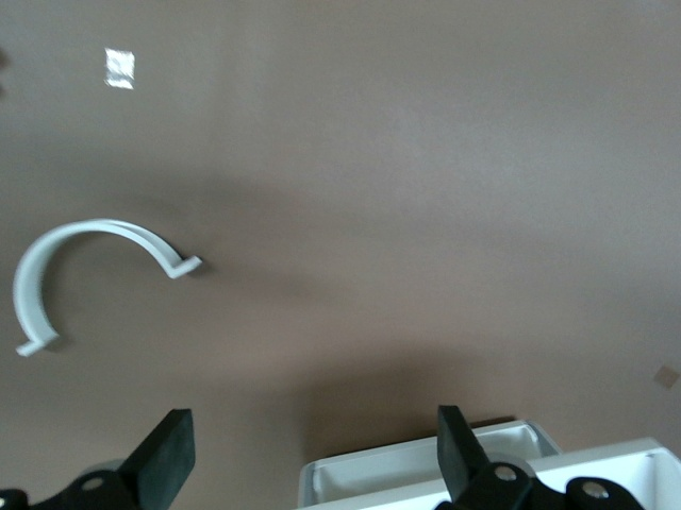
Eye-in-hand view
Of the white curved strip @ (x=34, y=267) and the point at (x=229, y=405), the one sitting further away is the point at (x=229, y=405).
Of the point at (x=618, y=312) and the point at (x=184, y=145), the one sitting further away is the point at (x=618, y=312).
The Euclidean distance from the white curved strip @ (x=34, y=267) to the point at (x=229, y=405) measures 24.1 centimeters.
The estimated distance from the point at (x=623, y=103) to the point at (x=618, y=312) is 23.0 centimeters.
